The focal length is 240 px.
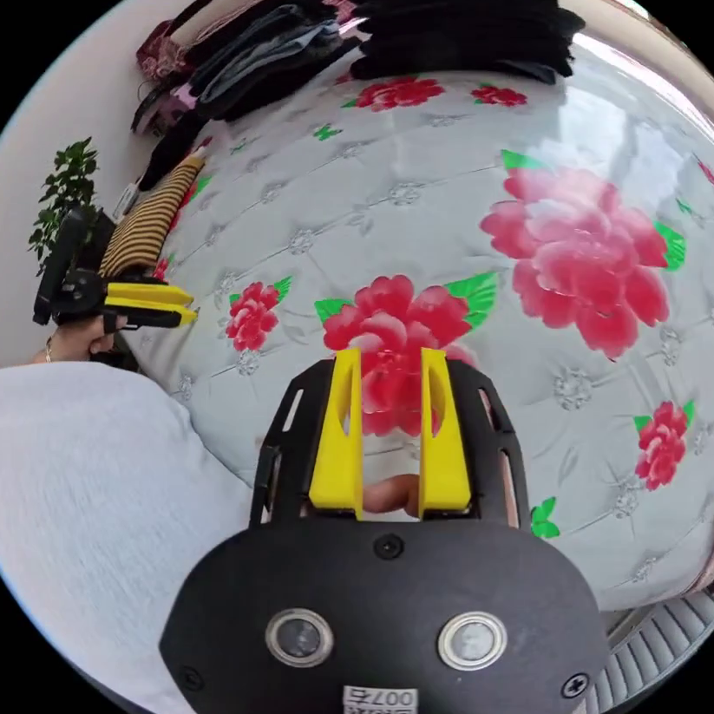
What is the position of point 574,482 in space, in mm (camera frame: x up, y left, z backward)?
(-98, -165, -124)

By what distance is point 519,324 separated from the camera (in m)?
0.16

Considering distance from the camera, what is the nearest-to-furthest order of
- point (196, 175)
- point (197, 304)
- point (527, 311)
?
1. point (527, 311)
2. point (197, 304)
3. point (196, 175)

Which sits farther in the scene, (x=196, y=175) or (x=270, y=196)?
(x=196, y=175)

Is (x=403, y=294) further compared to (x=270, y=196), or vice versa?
(x=270, y=196)

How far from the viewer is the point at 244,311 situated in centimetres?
26.3

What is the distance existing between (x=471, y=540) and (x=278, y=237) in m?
0.31

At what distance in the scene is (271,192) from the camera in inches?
11.36

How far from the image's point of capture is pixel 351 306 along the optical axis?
20.9 centimetres

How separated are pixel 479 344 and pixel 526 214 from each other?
0.13 m

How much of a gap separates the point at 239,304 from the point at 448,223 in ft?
0.78

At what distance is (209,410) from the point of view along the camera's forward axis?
26.6 centimetres

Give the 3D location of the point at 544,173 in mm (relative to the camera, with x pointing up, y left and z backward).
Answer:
(184, -181, -153)

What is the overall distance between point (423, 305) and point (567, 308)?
117 mm

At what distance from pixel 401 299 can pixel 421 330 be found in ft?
0.10

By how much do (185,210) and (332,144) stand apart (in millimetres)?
373

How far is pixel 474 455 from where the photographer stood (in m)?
0.07

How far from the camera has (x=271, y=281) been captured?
25.3cm

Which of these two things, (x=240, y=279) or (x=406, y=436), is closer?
(x=406, y=436)

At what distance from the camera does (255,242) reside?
0.28m

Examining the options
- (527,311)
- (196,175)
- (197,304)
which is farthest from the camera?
(196,175)

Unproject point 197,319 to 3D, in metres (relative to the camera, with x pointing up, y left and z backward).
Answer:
(0.052, 0.225, -0.302)

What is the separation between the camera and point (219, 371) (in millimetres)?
269
